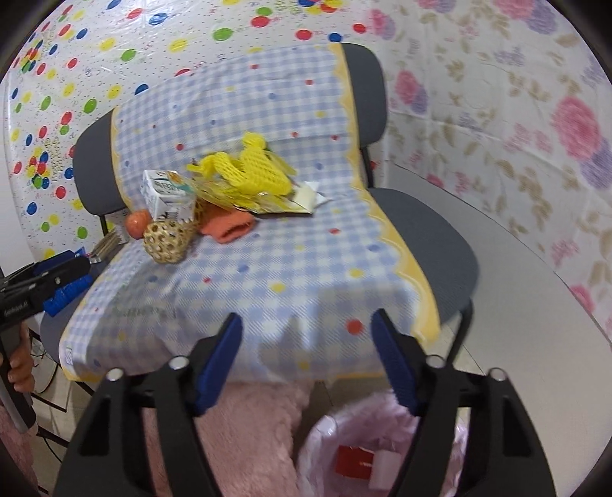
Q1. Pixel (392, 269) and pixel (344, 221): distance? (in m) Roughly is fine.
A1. 0.13 m

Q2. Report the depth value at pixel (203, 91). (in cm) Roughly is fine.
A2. 37 cm

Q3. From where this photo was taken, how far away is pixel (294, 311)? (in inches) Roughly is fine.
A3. 9 in

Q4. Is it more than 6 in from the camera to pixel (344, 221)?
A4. Yes

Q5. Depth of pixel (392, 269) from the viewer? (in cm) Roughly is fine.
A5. 26 cm

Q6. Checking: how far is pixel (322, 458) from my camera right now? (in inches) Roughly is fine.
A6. 11 in

